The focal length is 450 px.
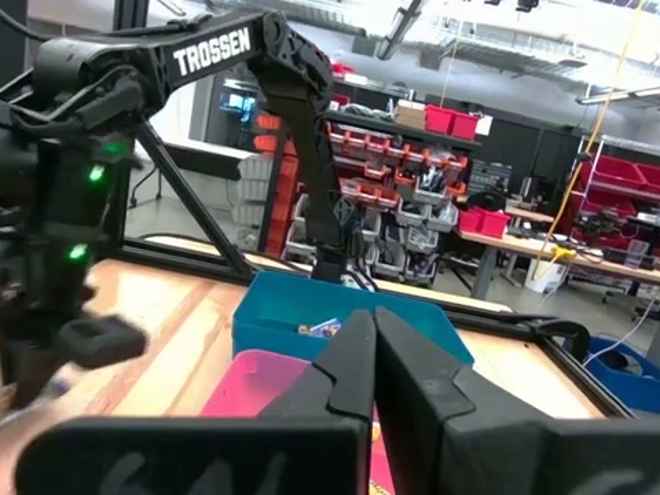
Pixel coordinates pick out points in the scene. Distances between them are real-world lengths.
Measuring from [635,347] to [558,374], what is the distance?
2807 millimetres

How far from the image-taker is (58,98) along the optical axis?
282mm

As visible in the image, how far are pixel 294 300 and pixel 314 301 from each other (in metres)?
0.026

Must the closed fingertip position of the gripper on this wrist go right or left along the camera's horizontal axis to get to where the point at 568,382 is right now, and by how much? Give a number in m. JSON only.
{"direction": "right", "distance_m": 0.318}

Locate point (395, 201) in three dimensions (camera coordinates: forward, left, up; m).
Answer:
(2.225, -0.326, 0.230)

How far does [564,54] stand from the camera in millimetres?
4269

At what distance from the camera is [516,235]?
2.526 m

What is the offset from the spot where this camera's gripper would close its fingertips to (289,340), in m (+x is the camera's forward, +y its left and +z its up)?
(0.324, 0.050, -0.072)

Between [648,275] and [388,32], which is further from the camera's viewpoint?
[388,32]

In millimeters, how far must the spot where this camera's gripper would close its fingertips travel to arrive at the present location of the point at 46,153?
275

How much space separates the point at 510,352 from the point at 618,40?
181.87 inches

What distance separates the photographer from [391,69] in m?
4.493

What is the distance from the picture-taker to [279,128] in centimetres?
262.3

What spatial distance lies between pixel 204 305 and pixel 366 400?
571mm

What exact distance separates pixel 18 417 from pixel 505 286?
3536mm

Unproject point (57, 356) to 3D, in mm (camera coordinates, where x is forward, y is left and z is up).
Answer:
(308, 192, -77)

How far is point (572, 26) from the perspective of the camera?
13.300 feet

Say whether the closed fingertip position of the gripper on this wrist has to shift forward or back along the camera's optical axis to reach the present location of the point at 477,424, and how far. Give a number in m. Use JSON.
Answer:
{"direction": "back", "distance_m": 0.056}

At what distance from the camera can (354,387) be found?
0.214ft

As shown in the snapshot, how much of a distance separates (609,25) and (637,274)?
284.9 centimetres

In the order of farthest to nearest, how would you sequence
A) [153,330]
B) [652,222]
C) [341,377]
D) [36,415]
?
[652,222] > [153,330] > [36,415] > [341,377]

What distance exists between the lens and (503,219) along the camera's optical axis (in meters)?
2.337

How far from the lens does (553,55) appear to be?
428.5cm

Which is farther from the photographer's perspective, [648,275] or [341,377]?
[648,275]

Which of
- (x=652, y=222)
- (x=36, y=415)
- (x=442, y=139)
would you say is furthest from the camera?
(x=652, y=222)

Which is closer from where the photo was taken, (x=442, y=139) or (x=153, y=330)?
(x=153, y=330)

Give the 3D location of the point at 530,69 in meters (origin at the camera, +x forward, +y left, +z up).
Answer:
(4.377, -1.978, 1.762)
